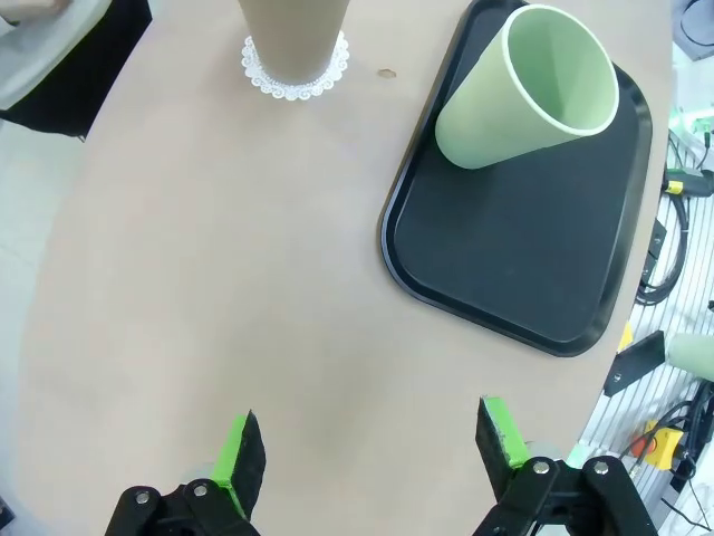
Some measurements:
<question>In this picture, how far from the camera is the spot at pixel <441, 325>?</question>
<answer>The depth is 0.353 metres.</answer>
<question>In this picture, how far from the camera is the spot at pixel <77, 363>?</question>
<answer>The depth is 0.308 metres.</answer>
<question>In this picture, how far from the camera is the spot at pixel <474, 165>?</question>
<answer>The depth is 0.334 metres.</answer>
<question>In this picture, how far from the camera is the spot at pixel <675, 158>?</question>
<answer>The depth is 0.565 metres.</answer>
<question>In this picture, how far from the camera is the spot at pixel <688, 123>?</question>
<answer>The depth is 0.534 metres.</answer>
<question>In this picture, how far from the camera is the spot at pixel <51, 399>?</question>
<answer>The depth is 0.303 metres.</answer>
